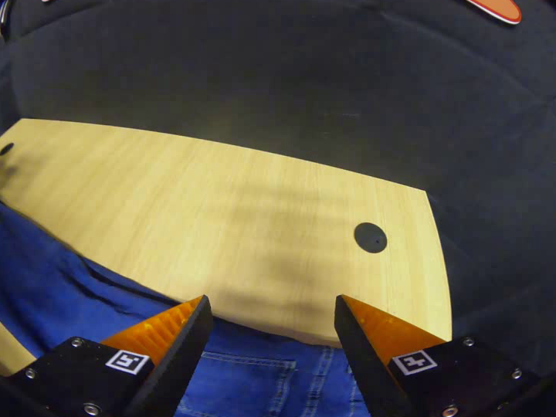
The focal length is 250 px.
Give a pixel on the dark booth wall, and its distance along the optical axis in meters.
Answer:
[276,55], 0.231 meters

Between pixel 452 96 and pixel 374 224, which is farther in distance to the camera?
pixel 374 224

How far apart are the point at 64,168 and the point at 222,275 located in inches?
14.05

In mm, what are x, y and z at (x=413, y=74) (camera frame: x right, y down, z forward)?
(162, -176, 217)

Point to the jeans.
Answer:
(29, 271)

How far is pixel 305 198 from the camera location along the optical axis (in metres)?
0.354

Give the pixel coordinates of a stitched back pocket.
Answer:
(253, 387)

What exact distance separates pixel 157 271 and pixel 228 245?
0.091 meters

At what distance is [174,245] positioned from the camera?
10.64 inches

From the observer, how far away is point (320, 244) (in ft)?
1.007

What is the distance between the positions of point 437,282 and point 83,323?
46.2cm

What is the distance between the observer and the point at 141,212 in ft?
0.948

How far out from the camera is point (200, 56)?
24.0cm

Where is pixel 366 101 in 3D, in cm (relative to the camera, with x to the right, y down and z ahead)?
(11.3, -15.1, 27.0)

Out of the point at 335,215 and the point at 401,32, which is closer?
the point at 401,32

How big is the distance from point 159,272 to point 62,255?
0.484 ft

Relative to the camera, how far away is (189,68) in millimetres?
258

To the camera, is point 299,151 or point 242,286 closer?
point 242,286

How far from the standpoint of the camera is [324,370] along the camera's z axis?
201 millimetres

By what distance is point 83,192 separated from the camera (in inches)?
11.33
